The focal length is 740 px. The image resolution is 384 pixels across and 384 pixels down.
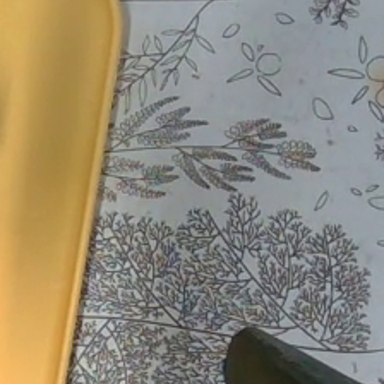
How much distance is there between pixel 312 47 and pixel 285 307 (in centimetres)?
9.2

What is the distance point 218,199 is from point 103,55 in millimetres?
67

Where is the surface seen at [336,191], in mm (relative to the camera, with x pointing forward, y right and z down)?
(278, 48, 0)

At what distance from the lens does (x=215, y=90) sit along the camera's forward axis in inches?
10.94

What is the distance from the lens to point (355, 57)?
10.86 inches

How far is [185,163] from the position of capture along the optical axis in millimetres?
279

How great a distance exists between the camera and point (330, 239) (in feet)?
0.914

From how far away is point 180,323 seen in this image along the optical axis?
28.2 cm

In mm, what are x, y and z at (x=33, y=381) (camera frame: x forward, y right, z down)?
(283, -62, 75)

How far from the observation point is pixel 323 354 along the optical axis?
11.02 inches

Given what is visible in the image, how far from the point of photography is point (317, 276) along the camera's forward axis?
0.279 metres

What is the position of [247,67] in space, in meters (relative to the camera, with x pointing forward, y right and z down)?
(0.277, 0.018, -0.043)

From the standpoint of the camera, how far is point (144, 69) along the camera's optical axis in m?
0.279

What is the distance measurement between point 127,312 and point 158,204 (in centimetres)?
4.3

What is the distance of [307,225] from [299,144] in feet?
0.094

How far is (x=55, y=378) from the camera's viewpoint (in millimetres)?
282
